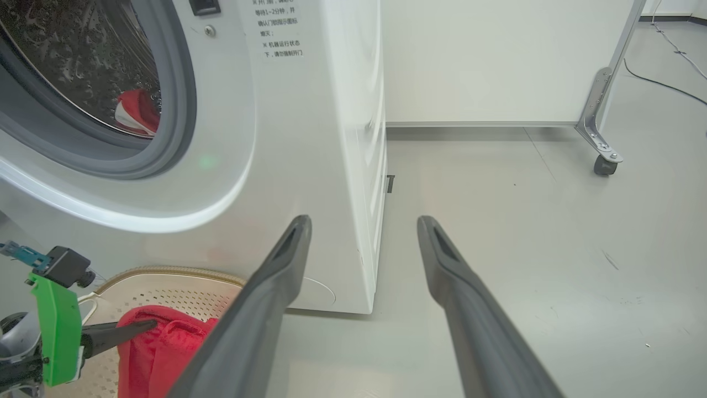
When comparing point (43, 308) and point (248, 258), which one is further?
point (248, 258)

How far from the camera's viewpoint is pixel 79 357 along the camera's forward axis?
0.660 ft

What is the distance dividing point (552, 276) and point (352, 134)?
406 mm

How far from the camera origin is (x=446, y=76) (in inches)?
24.62

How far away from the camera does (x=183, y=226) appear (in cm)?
30.7

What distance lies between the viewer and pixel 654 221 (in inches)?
18.70

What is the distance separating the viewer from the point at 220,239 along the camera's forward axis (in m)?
0.31

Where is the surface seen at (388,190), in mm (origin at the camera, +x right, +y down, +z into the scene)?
(86, -68, 633)

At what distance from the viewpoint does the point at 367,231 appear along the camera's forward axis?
330mm

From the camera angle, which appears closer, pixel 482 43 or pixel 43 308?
pixel 43 308

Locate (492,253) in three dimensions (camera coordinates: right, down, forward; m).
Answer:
(0.248, 0.058, 0.472)

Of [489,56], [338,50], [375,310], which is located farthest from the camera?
[489,56]

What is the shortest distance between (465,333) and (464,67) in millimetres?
696

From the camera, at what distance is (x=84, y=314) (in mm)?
335

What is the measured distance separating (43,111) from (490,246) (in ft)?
2.13

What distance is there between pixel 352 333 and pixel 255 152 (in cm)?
29.1

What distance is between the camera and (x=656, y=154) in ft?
2.03

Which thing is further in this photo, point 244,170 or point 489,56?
point 489,56

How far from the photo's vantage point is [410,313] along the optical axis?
40.8cm

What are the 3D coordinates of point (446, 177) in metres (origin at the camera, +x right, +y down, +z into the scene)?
(0.225, -0.100, 0.643)

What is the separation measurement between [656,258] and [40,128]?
85.6cm

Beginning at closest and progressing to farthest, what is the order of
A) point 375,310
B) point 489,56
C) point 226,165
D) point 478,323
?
point 478,323
point 226,165
point 375,310
point 489,56

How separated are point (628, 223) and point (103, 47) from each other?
95.5 centimetres
